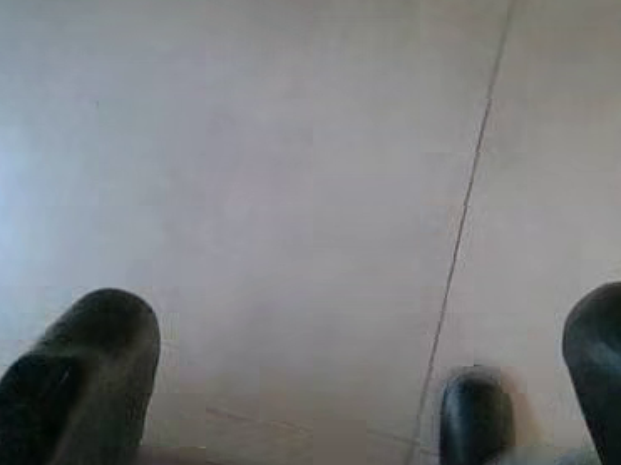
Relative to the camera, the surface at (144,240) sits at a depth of 67 cm.
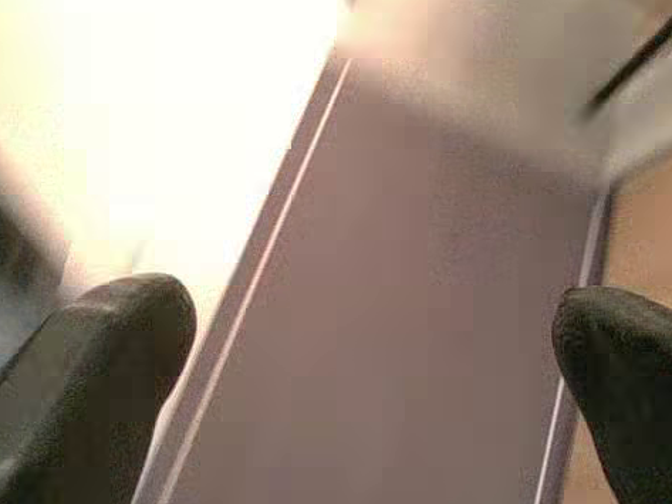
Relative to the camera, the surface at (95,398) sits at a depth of 7 cm.
